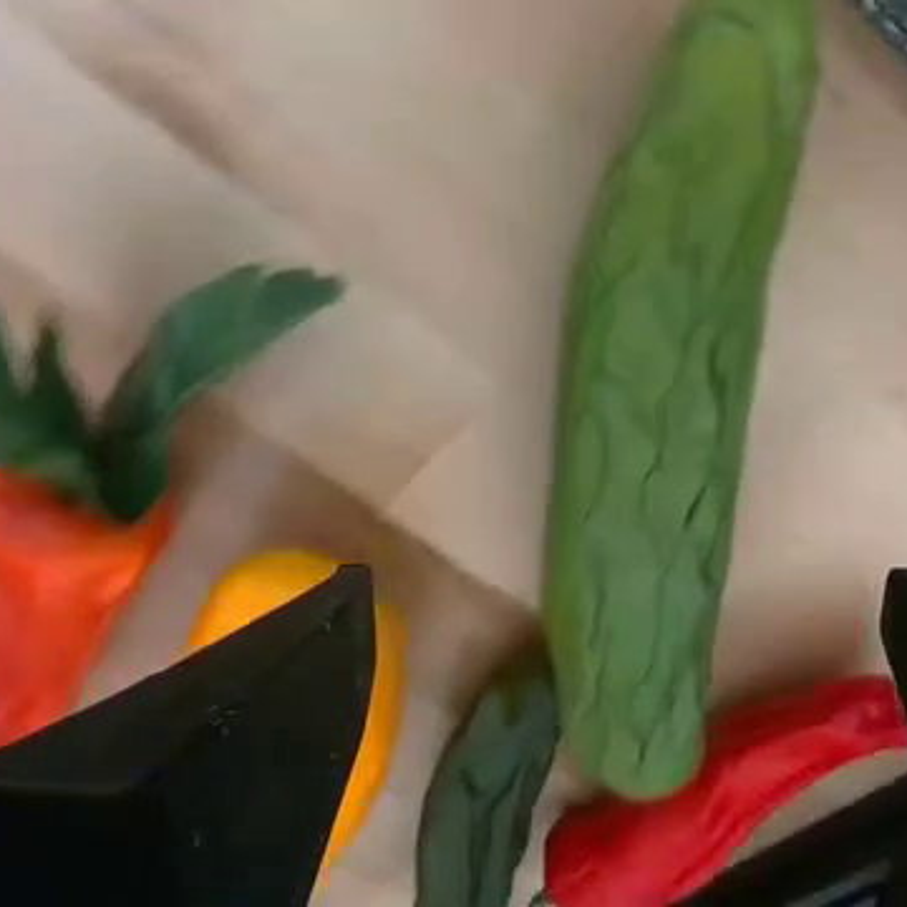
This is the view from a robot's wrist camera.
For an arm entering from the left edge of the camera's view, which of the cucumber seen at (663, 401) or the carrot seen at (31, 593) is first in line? the carrot
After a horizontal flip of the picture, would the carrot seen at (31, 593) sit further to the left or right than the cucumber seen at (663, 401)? right
